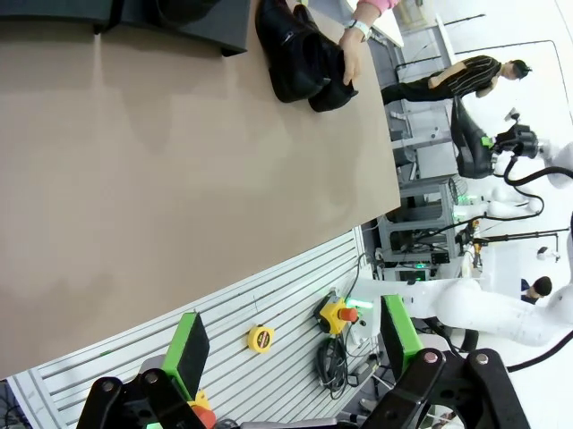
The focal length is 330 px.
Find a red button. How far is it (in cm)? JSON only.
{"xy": [340, 312], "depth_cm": 84.3}
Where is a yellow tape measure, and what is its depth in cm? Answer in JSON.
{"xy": [260, 338], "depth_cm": 68.6}
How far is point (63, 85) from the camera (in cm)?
30.0
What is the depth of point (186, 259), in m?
0.430
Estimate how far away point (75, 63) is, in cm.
31.1
